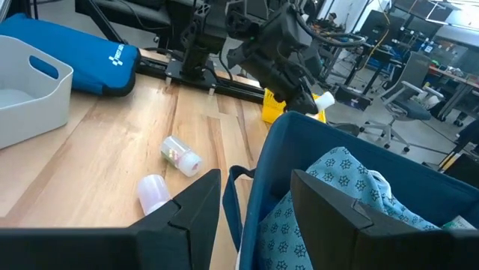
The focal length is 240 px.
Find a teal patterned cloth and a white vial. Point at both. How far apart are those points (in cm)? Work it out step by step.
Teal patterned cloth: pixel (337, 169), depth ≈ 22.2 cm
White vial: pixel (178, 154), depth ≈ 34.4 cm
Offset across the image ≈ 17.5 cm
Depth offset = 34.4 - 22.2 = 12.2 cm
Total distance = √(offset across the image² + depth offset²) = √(17.5² + 12.2²) = 21.3 cm
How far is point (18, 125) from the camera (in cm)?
28.4
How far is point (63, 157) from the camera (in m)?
0.302
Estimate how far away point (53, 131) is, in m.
0.332
